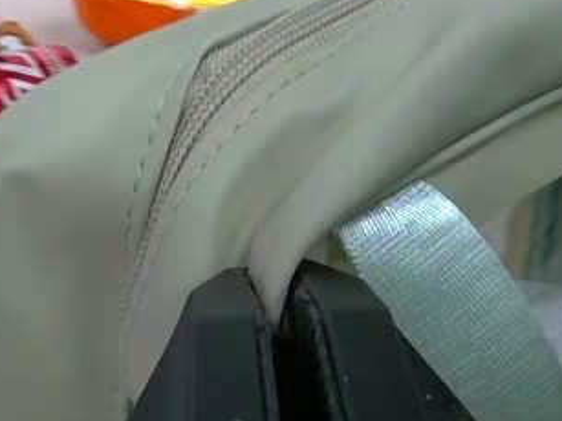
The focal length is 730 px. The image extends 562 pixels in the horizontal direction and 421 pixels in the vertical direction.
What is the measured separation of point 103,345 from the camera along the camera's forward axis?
120mm

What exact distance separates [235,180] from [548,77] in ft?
0.190

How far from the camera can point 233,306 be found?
0.261 feet

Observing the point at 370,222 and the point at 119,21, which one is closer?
the point at 370,222

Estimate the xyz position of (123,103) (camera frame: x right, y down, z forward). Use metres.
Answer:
(-0.027, -0.018, 0.122)

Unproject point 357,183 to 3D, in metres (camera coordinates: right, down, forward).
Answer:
(0.010, -0.004, 0.102)

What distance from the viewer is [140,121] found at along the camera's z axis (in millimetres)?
116

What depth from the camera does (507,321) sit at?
11.0 centimetres

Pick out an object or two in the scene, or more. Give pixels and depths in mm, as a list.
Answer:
- zipper [253, 59]: 123 mm

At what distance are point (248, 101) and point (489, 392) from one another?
0.058 metres

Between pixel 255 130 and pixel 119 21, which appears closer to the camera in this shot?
pixel 255 130

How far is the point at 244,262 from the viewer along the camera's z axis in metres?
0.098

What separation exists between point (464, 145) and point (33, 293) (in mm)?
76

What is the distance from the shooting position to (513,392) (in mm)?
112

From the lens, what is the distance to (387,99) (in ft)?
0.368

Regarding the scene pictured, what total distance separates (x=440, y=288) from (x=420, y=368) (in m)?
0.035

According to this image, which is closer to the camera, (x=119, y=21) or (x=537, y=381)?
(x=537, y=381)

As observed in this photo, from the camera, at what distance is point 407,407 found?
0.067 metres
